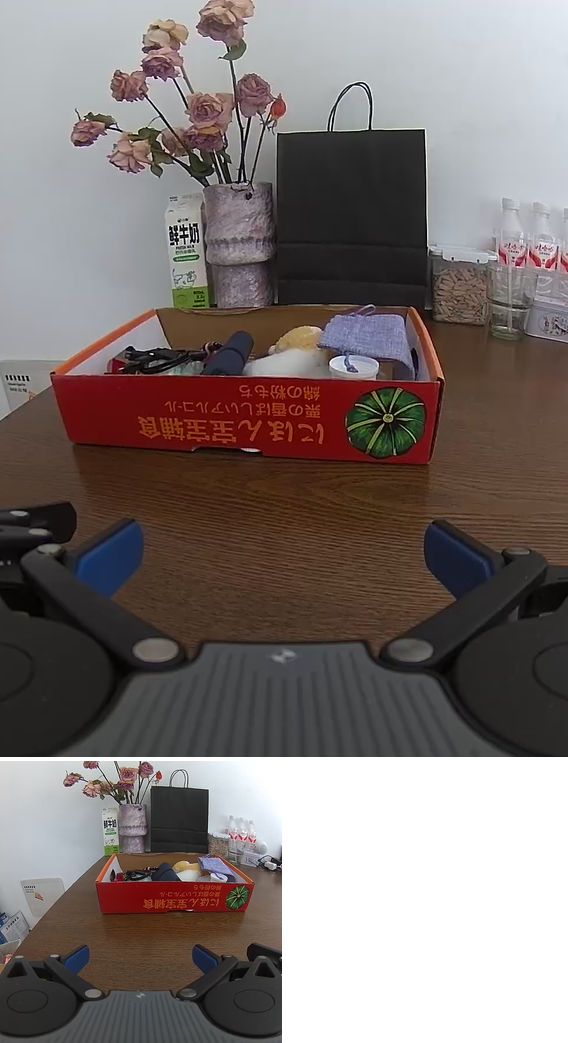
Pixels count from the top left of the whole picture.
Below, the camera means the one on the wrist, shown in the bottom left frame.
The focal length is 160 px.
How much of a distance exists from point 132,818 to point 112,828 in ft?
0.372

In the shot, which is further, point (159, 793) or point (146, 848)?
point (146, 848)

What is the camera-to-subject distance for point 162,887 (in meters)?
0.287

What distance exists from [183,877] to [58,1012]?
1.210 ft

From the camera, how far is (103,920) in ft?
1.016

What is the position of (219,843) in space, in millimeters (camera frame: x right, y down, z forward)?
(358, -268, 646)

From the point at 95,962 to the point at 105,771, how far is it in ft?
2.796

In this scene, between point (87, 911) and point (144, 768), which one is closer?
point (87, 911)

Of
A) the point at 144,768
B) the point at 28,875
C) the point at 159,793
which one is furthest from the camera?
the point at 28,875

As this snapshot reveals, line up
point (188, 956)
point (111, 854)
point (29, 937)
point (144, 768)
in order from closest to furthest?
point (188, 956) < point (29, 937) < point (144, 768) < point (111, 854)

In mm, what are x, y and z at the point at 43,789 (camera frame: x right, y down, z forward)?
(-582, -674, 659)

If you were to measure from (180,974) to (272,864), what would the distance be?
0.779m

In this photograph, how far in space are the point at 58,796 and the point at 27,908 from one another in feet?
3.077

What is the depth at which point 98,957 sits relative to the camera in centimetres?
23.1

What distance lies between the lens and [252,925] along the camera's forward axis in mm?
277

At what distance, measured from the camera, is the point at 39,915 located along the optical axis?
1147 mm

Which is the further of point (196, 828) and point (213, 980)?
point (196, 828)

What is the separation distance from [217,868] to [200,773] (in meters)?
0.601

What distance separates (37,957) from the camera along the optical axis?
0.728ft

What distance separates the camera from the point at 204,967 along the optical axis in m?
0.109

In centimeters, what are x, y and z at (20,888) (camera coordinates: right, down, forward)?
(-97.1, -11.3, 103.9)

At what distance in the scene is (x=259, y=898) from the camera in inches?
14.65

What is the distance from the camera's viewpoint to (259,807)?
59.0cm
